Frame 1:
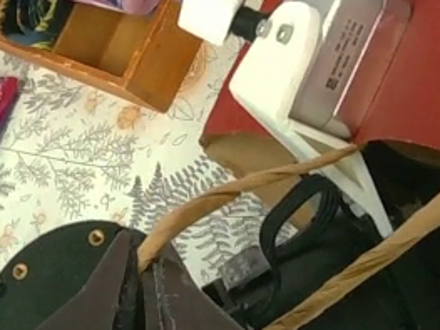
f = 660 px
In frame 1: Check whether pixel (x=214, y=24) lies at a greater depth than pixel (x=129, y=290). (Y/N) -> Y
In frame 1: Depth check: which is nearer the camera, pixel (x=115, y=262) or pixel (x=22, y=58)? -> pixel (x=115, y=262)
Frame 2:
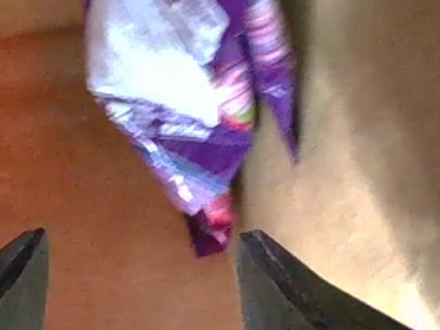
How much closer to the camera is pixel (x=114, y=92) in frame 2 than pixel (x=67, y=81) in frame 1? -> 31.6 cm
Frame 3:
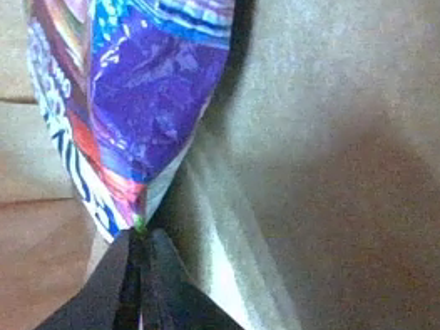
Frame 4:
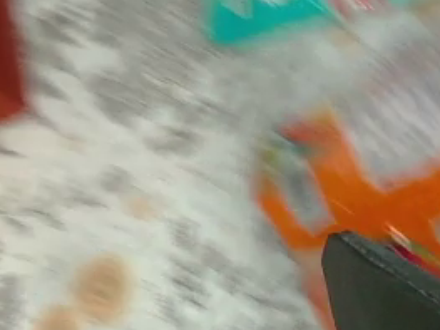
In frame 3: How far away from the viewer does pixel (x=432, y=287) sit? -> 9.8 cm
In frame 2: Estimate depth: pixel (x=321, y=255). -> 20.6 cm
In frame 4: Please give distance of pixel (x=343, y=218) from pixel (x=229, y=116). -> 9.7 cm
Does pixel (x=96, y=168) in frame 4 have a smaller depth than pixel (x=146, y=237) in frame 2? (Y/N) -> N
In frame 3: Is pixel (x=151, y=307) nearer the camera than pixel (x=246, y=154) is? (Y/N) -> Y
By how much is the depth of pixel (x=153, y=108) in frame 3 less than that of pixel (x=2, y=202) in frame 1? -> 39.5 cm
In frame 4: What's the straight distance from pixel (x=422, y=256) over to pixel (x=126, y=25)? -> 22.6 cm
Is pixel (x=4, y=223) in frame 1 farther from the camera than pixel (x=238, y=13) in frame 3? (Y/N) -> Y
